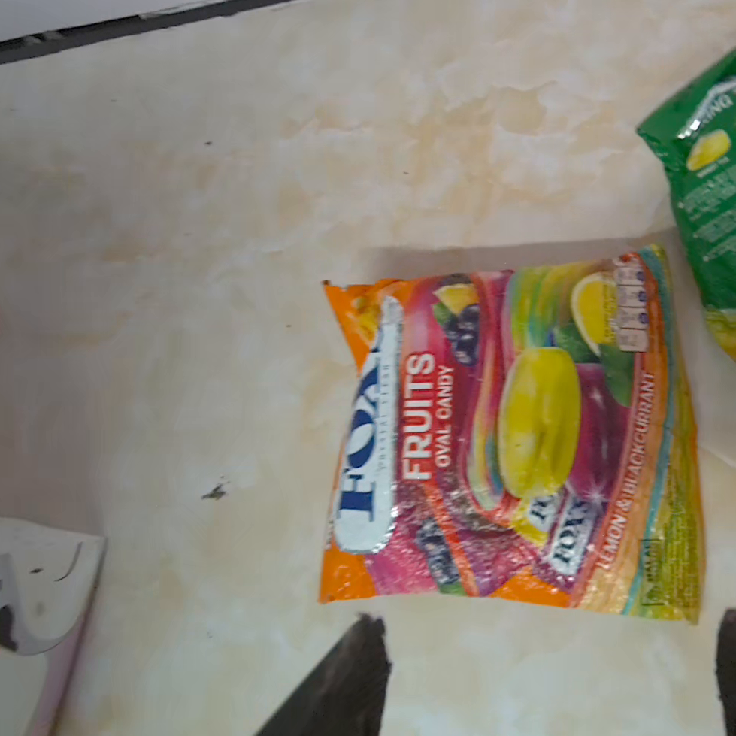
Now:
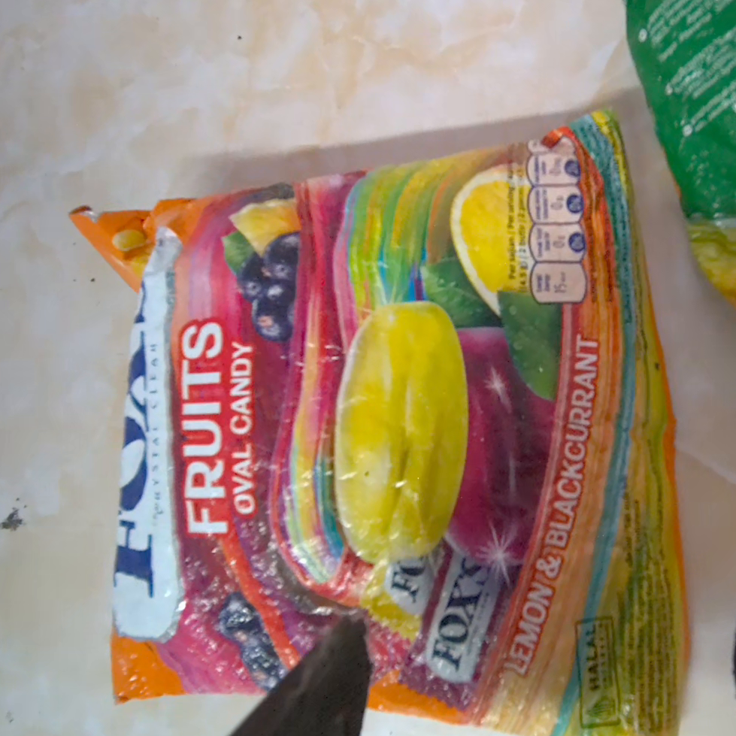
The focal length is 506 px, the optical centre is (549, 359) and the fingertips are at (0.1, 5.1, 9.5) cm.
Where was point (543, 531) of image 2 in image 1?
[621, 483]
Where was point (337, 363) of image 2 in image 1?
[501, 380]
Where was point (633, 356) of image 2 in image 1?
[673, 385]
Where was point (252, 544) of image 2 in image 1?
[445, 486]
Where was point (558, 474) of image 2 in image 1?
[631, 450]
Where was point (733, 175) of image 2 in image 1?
[731, 285]
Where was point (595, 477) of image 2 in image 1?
[652, 453]
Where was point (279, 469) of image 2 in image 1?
[465, 441]
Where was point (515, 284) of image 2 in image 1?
[608, 340]
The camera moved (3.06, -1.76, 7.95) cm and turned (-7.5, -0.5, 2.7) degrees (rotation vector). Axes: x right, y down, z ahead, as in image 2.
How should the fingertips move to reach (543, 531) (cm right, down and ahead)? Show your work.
In image 1: (621, 483)
Lens distortion: small
Corrected for the turn = (621, 483) rotated by (7.5, 0.5, -2.7) degrees = (628, 411)
Disparity in y = 411 - 531 = -120 px
Pixels from centre = 411 - 359 = 52 px
Depth = (focal length · move down - pixels from centre · move ahead) / disparity = (506 · (-1.76) - 52 · 7.95) / (-120) = (-890.56 - 413.4) / (-120) = -1303.96 / (-120) = 10.9 cm
Right of the camera ≈ -0.1 cm
Down from the camera ≈ 3.4 cm
From the fingertips = (right, down, depth) - fingertips = (-0.1, 3.4, 10.9) - (0.1, 5.1, 9.5) = (-0.2, -1.7, 1.4) cm
Is that point where the fingertips would close? no
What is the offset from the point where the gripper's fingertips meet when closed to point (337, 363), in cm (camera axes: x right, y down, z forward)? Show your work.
In image 1: (501, 380)
Lens distortion: small
Corrected for the turn = (501, 380) rotated by (7.5, 0.5, -2.7) degrees = (505, 316)
Disparity in x = 505 - 337 = 168 px
Pixels from centre = 505 - 549 = -44 px
Depth = (focal length · move right - pixels from centre · move ahead) / disparity = (506 · 3.06 - (-44) · 7.95) / 168 = (1548.36 - (-349.8)) / 168 = 1898.16 / 168 = 11.3 cm
Right of the camera = (x - centre x) · depth / focal length = (337 - 549) · 11.3 / 506 = -4.7 cm
Down from the camera = (y - centre y) · depth / focal length = (363 - 359) · 11.3 / 506 = 0.1 cm
From the fingertips = (right, down, depth) - fingertips = (-4.7, 0.1, 11.3) - (0.1, 5.1, 9.5) = (-4.8, -5.0, 1.8) cm
Is that point where the fingertips would close? no
